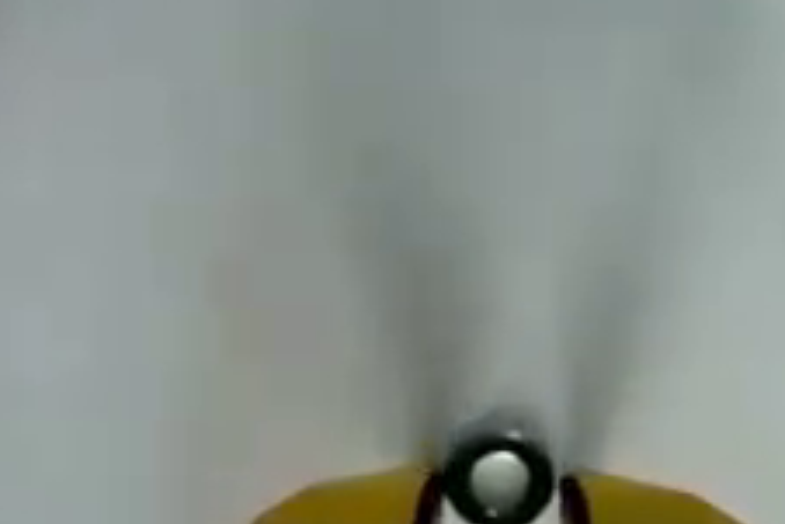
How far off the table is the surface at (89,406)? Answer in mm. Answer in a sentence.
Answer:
Measured up from the table, the surface at (89,406) is at 0 millimetres.
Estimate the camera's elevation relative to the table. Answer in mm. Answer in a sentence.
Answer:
The lens's height over the table is 132 millimetres.
